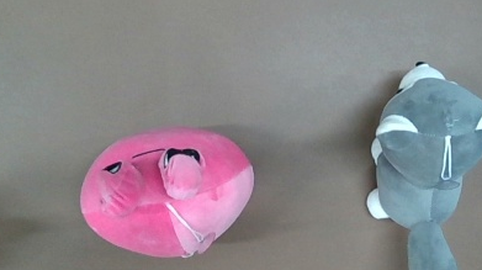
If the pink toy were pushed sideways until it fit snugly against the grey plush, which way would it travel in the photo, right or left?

right

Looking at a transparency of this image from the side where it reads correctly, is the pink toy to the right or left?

left

